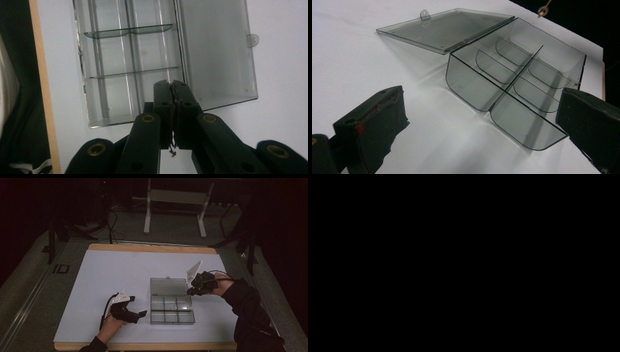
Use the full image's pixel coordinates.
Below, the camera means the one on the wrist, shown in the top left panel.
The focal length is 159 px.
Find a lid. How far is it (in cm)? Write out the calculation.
Location: (213, 54)
Edge pixels: (185, 55), (252, 49)
Apparent size = √((252 - 185)² + (55 - 49)²) = 67 px
True size ≈ 10.9 cm
Depth = focal length × true size / apparent size = 159 × 10.9 / 67 = 25.9 cm
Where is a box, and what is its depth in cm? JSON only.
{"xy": [120, 72], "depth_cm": 23.1}
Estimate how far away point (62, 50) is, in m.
0.226
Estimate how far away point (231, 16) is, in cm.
24.6
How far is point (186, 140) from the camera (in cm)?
8.2
